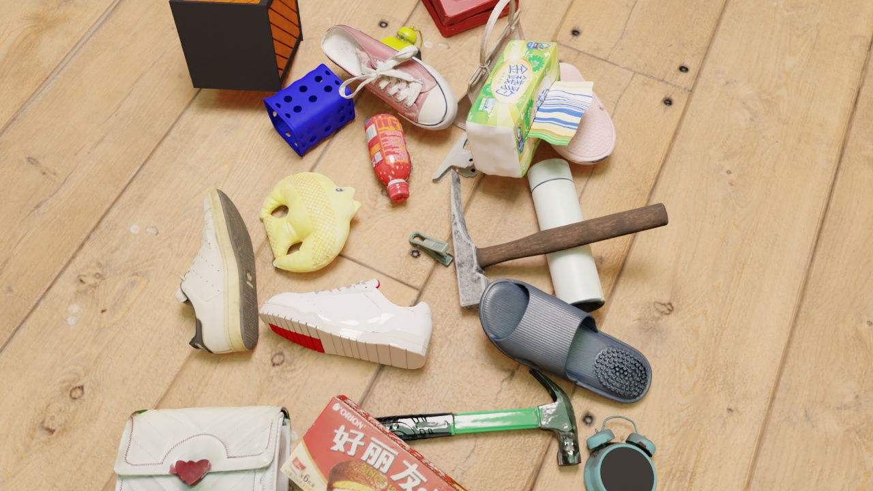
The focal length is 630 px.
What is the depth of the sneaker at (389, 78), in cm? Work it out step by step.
Edges: (321, 47), (457, 102)
Real span across the view ≈ 22.2 cm
Span in the image = sqrt((457 - 321)^2 + (102 - 47)^2) = 147 px
Distance from the camera = focal length * real span / span in the image = 630 * 22.2 / 147 = 95.1 cm
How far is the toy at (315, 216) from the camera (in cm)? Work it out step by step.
Edges: (259, 211), (358, 211)
Real span across the view ≈ 14.8 cm
Span in the image = 358 - 259 = 99 px
Distance from the camera = focal length * real span / span in the image = 630 * 14.8 / 99 = 94.2 cm
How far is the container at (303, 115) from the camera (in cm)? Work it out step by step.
Edges: (272, 124), (341, 81)
Real span across the view ≈ 13.0 cm
Span in the image = sqrt((341 - 272)^2 + (124 - 81)^2) = 81 px
Distance from the camera = focal length * real span / span in the image = 630 * 13.0 / 81 = 101.1 cm
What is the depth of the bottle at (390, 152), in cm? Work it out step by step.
Edges: (378, 114), (402, 202)
Real span across the view ≈ 14.2 cm
Span in the image = sqrt((402 - 378)^2 + (202 - 114)^2) = 91 px
Distance from the camera = focal length * real span / span in the image = 630 * 14.2 / 91 = 98.3 cm
